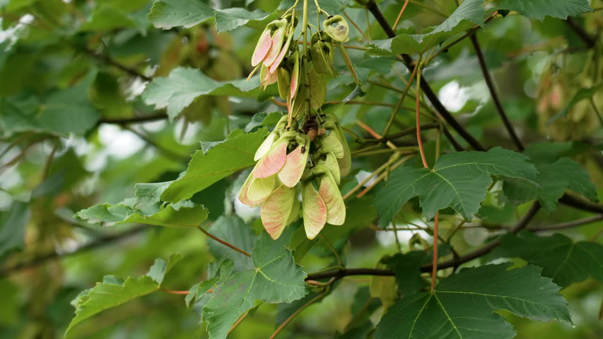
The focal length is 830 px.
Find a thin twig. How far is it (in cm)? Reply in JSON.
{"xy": [495, 93], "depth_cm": 66.1}
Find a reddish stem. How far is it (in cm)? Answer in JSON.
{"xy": [223, 242], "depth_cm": 53.2}
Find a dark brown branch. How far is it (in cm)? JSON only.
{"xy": [440, 265], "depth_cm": 56.3}
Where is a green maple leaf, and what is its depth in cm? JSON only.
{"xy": [452, 182], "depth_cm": 47.7}
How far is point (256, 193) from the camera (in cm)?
44.6
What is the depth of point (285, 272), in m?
0.473
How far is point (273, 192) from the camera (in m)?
0.447
